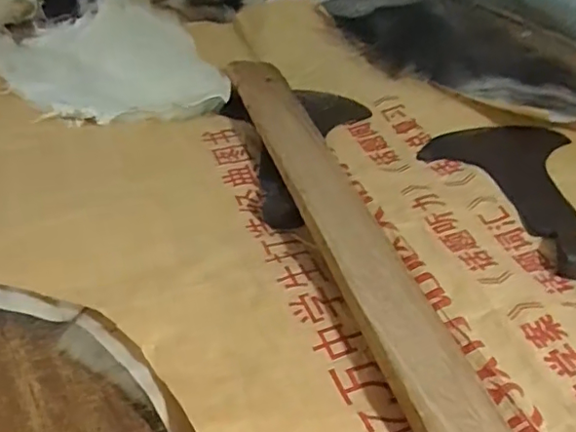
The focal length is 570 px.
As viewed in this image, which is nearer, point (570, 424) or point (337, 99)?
point (570, 424)

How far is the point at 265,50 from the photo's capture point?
558 mm

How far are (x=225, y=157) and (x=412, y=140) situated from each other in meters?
0.15

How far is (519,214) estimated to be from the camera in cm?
39.8

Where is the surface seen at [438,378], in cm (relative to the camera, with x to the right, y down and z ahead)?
(7.6, 8.2, 27.9)

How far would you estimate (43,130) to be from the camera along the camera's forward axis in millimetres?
466

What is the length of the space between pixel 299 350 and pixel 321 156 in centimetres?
16.8

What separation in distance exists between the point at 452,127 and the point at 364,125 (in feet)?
0.24

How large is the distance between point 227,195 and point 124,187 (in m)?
0.07

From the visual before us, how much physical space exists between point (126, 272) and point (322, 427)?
0.519 ft

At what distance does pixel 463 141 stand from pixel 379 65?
11.7 cm

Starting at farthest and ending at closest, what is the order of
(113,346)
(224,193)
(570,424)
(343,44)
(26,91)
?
(343,44), (26,91), (224,193), (113,346), (570,424)

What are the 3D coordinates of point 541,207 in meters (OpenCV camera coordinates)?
(0.178, -0.006, 0.398)

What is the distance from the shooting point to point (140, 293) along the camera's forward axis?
34.3 cm

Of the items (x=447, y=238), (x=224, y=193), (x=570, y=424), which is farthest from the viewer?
(x=224, y=193)

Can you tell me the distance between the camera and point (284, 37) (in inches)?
22.36

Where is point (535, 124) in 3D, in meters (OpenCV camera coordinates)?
(0.199, -0.073, 0.459)

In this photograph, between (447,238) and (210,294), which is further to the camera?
(447,238)

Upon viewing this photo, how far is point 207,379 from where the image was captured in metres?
0.30

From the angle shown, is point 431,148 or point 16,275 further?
point 431,148

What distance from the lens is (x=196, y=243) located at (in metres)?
0.37

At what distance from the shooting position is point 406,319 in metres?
0.31

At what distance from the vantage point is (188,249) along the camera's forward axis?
0.37m
